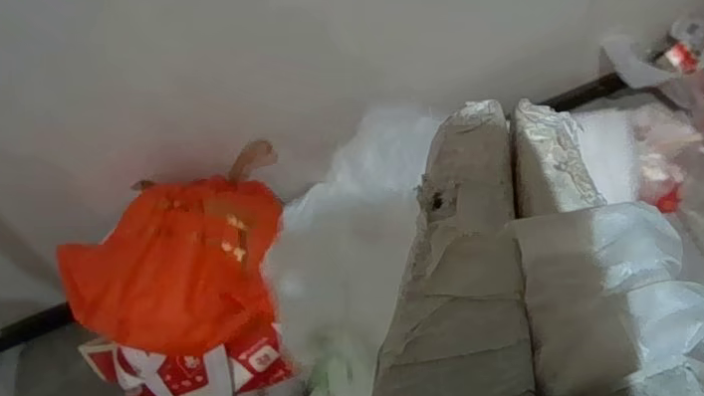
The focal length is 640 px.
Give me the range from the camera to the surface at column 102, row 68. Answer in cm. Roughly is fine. 65
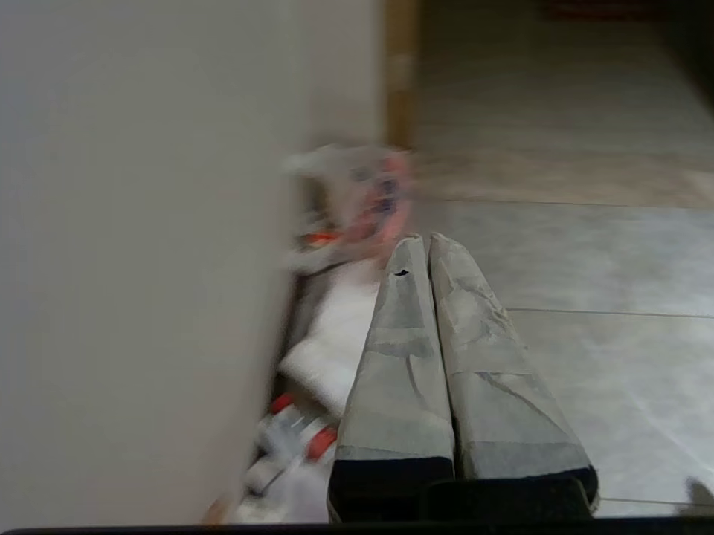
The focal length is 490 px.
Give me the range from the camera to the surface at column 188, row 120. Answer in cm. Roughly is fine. 57
